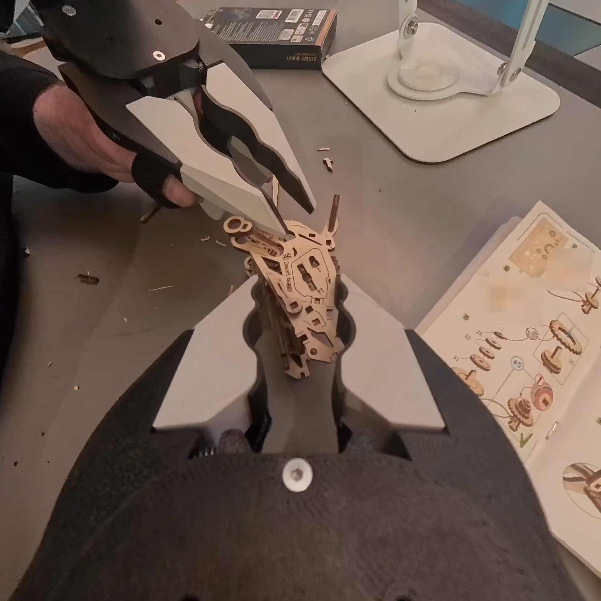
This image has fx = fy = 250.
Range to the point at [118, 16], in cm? 13.4 centimeters
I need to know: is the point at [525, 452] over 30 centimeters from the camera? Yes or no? no
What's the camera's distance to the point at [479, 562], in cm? 4.0 centimeters
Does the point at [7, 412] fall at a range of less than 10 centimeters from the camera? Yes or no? no
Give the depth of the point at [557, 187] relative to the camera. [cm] 21.0 centimeters
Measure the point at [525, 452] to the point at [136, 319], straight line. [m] 0.272 meters
